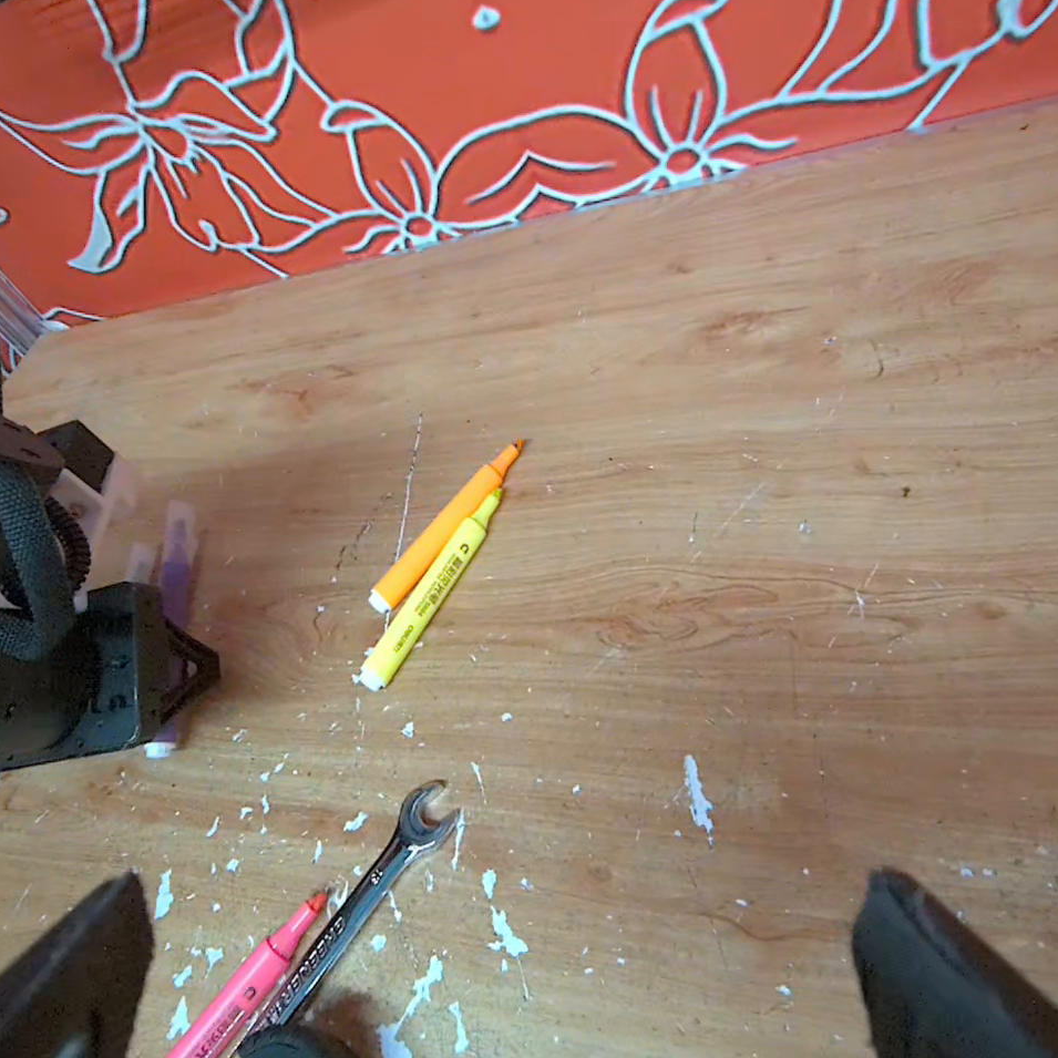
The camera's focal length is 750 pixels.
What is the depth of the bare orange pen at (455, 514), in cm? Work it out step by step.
True span ≈ 12.2 cm
Edges: (375, 609), (518, 441)
Span in pixels = √((518 - 375)² + (609 - 441)²) = 221 px
Depth = focal length × true span / span in pixels = 750 × 12.2 / 221 = 41.4 cm
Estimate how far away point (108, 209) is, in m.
0.72
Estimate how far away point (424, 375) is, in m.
0.53
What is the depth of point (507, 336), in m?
0.52
